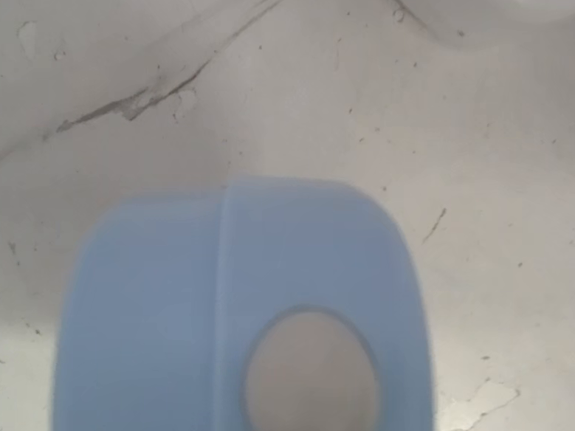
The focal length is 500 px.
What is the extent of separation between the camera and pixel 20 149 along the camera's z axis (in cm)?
16.6

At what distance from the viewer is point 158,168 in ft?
0.556

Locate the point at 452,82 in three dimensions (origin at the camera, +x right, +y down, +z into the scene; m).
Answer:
(0.054, -0.040, 0.177)

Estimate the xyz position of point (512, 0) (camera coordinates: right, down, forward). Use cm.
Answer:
(5.7, -5.1, 14.1)

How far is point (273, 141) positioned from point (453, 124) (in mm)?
61

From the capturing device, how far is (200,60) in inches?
6.73

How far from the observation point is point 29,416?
6.47 inches

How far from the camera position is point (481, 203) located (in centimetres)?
17.8

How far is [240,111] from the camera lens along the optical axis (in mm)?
172

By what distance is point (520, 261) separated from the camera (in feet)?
0.586

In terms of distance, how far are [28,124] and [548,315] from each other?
19.0 cm

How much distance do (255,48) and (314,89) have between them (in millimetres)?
24

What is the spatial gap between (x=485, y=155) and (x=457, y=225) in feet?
0.078

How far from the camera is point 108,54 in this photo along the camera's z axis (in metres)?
0.168

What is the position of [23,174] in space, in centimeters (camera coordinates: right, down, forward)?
(-9.0, -1.2, 16.6)

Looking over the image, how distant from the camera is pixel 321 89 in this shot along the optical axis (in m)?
0.174
